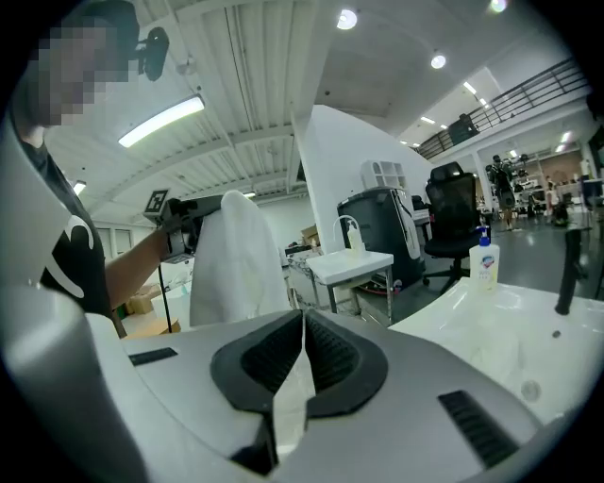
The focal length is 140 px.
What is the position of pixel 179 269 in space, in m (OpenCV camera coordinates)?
(-4.270, 1.013, 3.928)

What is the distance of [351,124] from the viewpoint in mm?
2652

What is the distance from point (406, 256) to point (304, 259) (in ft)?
3.739

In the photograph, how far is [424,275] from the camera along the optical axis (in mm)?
1189

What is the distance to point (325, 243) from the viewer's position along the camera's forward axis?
1.648 m

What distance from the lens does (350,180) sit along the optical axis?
2.527 meters

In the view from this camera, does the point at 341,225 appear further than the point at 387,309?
Yes

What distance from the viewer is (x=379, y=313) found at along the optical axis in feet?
3.401

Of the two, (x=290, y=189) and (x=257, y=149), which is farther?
(x=290, y=189)

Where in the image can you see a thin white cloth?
(293, 391)

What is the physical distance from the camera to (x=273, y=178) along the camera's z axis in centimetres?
364.1

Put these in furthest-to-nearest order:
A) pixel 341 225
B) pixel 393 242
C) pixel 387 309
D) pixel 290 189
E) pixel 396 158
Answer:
pixel 290 189 → pixel 396 158 → pixel 341 225 → pixel 393 242 → pixel 387 309

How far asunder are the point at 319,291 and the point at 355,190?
194.6cm

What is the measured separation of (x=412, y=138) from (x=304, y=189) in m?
5.802

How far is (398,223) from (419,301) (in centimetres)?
75.1

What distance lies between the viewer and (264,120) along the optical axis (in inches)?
69.96

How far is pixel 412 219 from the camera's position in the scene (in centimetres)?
133.1

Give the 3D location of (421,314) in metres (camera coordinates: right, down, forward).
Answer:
(0.314, 0.201, 0.291)
